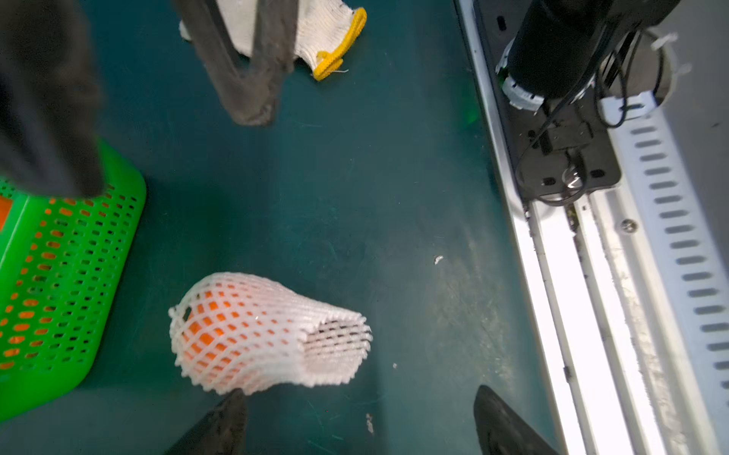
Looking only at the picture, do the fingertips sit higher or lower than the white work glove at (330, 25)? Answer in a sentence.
In the picture, the fingertips appear lower than the white work glove at (330, 25).

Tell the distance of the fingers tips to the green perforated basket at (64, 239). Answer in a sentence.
The gap between the jaw tips and the green perforated basket at (64, 239) is about 9.0 in.

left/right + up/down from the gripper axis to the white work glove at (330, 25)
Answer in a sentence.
It's 1.1 in left and 5.9 in up in the gripper's frame.

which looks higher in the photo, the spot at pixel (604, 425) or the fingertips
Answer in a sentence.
The fingertips are higher in the photo.

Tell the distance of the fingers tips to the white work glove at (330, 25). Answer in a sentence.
The gap between the jaw tips and the white work glove at (330, 25) is about 11.1 in.

